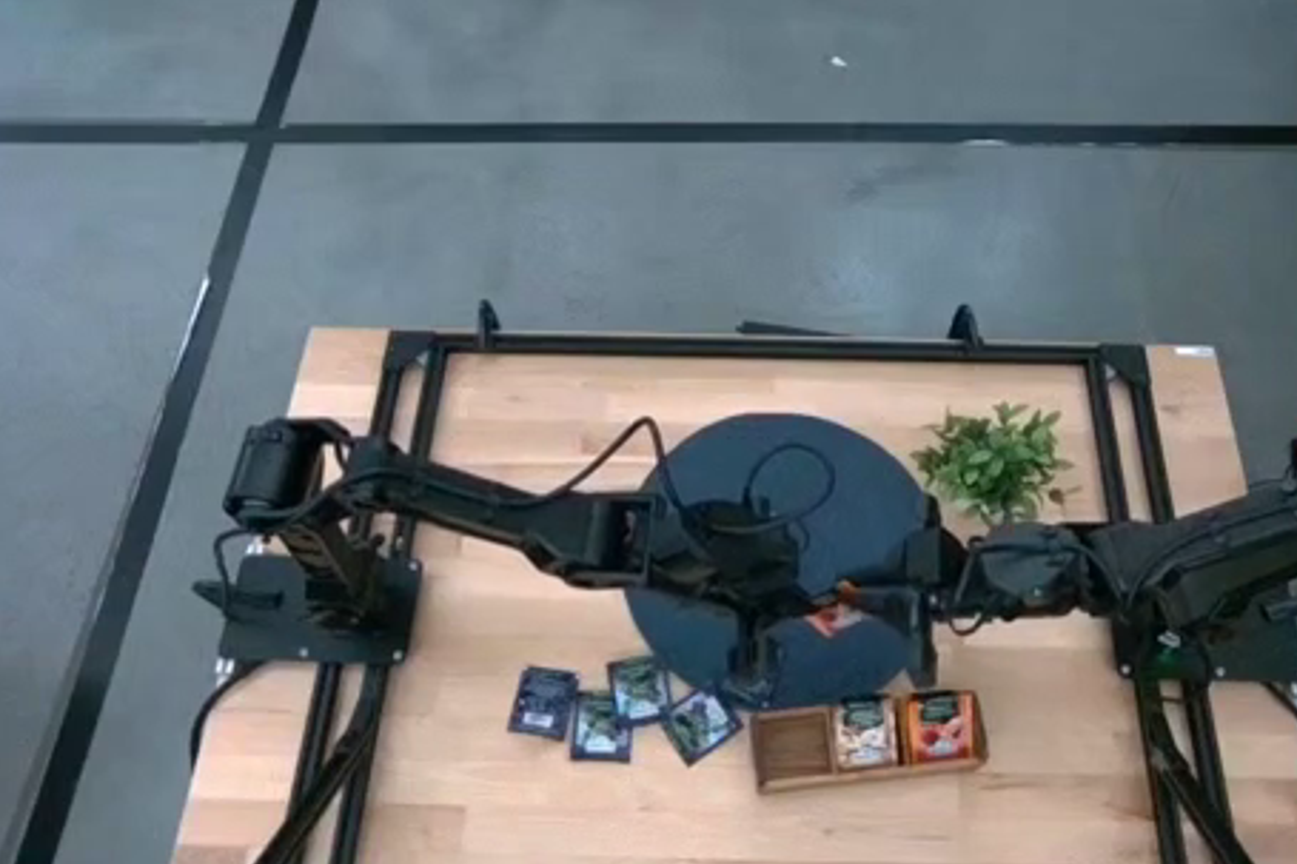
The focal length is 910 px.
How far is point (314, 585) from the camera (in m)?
0.89
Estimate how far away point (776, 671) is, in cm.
80.1
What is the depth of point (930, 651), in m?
0.80
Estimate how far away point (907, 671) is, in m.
0.79
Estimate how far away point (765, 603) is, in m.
0.83
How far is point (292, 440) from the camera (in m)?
0.70
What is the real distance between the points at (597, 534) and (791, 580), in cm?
17.4
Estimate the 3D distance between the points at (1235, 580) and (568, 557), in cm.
62.9
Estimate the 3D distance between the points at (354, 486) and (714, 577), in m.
0.30
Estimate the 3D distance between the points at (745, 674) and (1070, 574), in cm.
29.3
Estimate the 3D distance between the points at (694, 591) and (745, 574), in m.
0.05
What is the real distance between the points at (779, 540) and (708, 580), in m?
0.07
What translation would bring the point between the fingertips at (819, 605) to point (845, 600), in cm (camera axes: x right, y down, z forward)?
2.2, -1.0, -3.6
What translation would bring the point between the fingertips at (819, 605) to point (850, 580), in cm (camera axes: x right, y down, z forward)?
2.9, -2.8, -2.2
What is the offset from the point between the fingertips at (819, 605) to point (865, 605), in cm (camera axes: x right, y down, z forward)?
3.9, -0.6, -5.0
